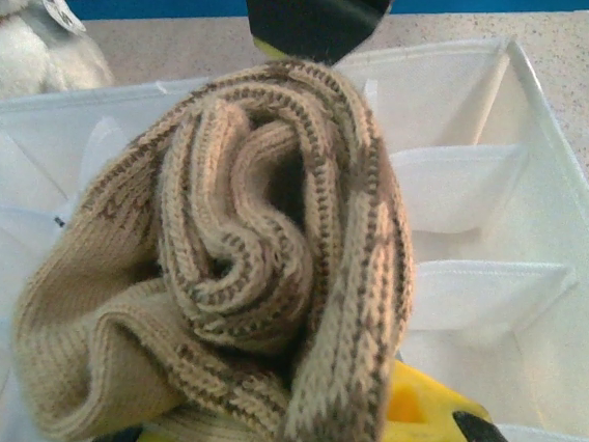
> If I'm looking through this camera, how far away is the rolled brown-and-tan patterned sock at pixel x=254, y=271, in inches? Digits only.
2.2
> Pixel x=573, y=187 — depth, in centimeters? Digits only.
17.0
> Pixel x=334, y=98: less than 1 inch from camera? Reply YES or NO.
NO
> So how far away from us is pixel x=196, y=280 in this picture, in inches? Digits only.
2.3
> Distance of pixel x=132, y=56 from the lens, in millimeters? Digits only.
447
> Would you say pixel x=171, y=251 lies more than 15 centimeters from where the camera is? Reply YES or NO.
NO
